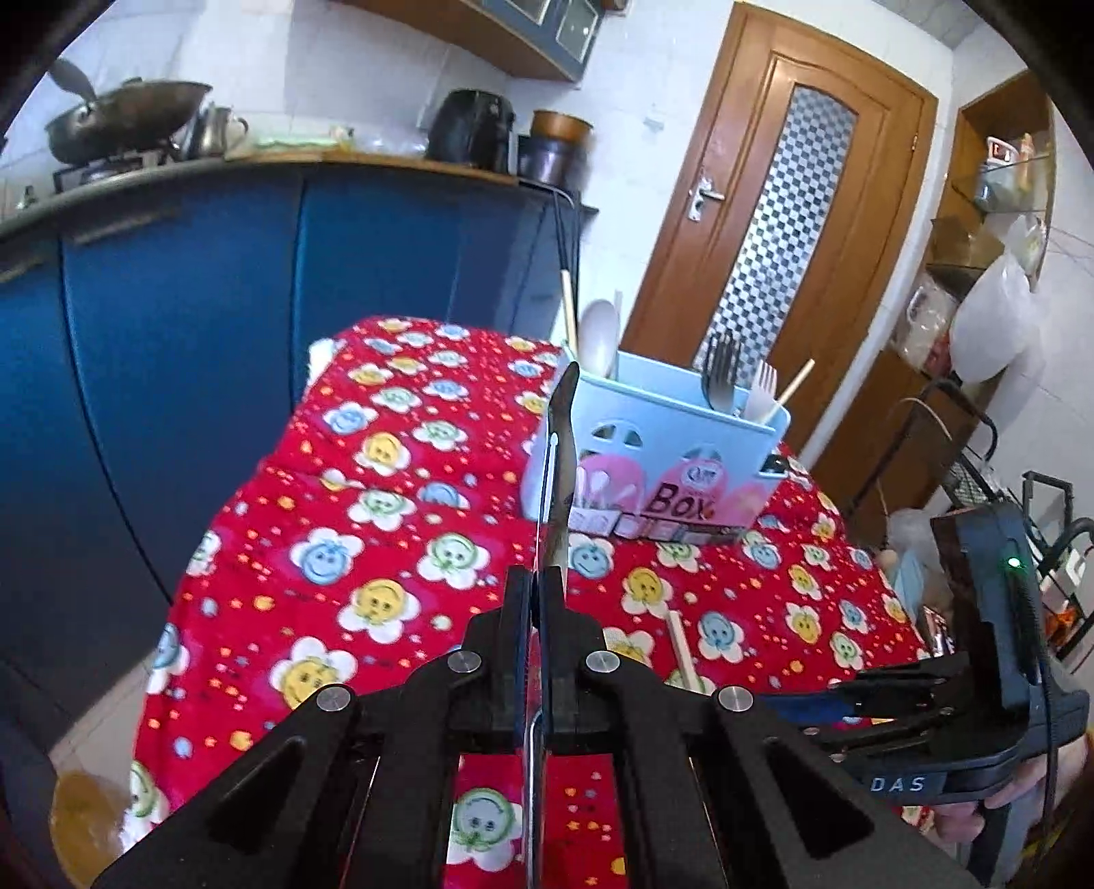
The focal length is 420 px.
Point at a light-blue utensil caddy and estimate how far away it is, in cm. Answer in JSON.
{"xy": [666, 467], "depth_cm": 26.0}
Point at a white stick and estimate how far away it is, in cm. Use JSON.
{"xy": [689, 677], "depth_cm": 20.5}
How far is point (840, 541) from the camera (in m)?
0.375
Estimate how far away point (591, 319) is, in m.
0.258
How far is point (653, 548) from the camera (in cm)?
29.2
